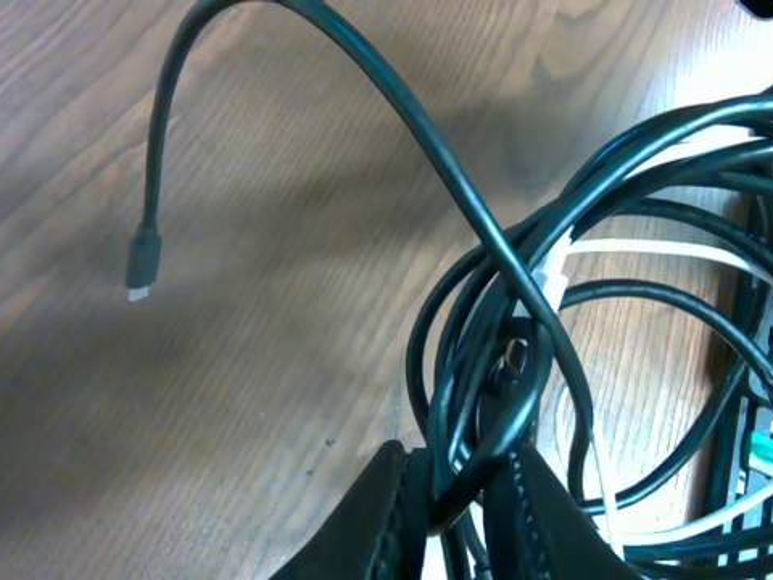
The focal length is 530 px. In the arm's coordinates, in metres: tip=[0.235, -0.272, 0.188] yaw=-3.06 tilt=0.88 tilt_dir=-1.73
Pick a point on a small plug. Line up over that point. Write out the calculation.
Small plug: at (144, 252)
Where the gripper would land: (459, 475)
Gap right in the image ≈ -0.122 m
Gap up in the image ≈ 0.116 m
Image right, in the arm's axes = (cos(yaw), sin(yaw)) = (cos(-3.06), sin(-3.06)) = (-0.997, -0.082)
Image up, in the arm's axes = (-sin(yaw), cos(yaw)) = (0.082, -0.997)
Move = gap right × image right + gap up × image up = -0.122 × (-0.997, -0.082) + 0.116 × (0.082, -0.997) = (0.131, -0.106) m
Target = tip + move = (0.235, -0.272) + (0.131, -0.106) = (0.366, -0.378) m
Distance to move = √(0.131² + (-0.106)²) = 0.169 m
Lined up already (within 0.02 m)? 0.169 ≥ 0.02, so no
